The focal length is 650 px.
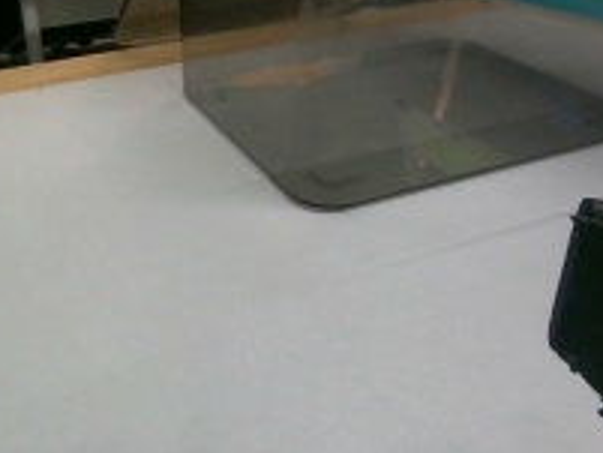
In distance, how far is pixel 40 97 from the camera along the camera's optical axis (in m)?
0.39

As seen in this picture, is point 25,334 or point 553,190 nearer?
point 25,334

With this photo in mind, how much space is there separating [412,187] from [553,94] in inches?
3.21

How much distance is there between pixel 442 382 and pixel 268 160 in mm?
136

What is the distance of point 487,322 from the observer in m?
0.25

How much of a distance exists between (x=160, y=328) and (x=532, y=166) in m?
0.21

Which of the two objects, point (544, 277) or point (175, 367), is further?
point (544, 277)

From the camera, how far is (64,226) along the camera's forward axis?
277 millimetres

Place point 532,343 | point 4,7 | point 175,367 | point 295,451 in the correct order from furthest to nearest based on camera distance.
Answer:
1. point 4,7
2. point 532,343
3. point 175,367
4. point 295,451

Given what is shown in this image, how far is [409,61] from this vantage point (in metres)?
0.28

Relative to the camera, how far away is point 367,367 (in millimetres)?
228

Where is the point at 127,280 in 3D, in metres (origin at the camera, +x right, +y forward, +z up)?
(-0.069, 0.253, -0.022)

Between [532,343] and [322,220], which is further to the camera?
[322,220]

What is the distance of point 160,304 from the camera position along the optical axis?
0.24 metres

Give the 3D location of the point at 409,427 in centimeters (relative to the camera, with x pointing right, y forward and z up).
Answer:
(3.1, 21.0, -6.1)

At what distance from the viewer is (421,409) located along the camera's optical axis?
216 millimetres

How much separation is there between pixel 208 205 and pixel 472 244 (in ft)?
0.38

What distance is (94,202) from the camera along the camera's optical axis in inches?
11.65

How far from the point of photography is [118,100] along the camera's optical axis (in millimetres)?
389

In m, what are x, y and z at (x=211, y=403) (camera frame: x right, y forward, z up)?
(-0.029, 0.208, -0.056)

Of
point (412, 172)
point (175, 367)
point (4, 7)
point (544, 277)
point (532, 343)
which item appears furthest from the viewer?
point (4, 7)

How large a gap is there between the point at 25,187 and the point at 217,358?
146mm

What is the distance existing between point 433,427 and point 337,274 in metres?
0.07
